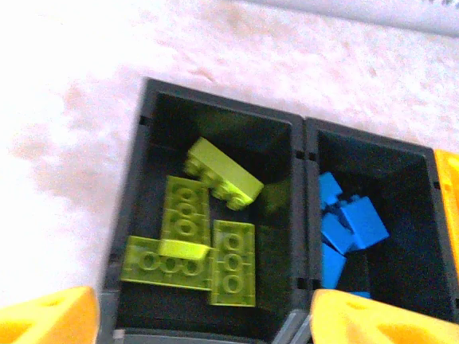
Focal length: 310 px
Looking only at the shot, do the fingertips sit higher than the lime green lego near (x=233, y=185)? no
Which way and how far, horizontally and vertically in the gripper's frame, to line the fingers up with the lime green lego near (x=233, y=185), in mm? 23 millimeters to the right and 36 millimeters down
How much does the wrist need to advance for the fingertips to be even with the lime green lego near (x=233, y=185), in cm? 16.1 centimeters
